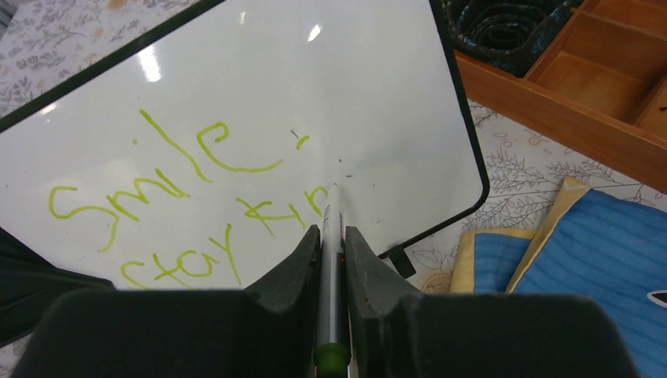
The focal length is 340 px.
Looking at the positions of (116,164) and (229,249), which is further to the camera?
(229,249)

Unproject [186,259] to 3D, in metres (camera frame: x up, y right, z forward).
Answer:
(-0.048, -0.108, 0.243)

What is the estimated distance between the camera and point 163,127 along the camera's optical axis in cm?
19.7

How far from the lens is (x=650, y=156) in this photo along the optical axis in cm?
24.7

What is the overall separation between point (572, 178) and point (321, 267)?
25.8 cm

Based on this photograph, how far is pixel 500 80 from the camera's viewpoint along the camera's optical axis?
285mm

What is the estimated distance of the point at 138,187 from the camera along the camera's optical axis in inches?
8.33

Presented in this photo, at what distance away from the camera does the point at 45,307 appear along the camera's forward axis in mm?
226

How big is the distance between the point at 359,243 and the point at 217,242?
0.502 feet

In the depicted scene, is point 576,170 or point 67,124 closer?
point 67,124

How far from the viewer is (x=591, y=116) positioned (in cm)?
25.4

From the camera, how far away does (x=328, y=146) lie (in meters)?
0.223

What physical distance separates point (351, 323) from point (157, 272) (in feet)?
0.667

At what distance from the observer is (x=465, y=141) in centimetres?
24.1

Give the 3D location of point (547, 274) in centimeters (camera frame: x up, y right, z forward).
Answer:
(-5.9, 15.3, 24.4)

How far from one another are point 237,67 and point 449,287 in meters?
0.226

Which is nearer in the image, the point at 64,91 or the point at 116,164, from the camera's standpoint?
the point at 64,91
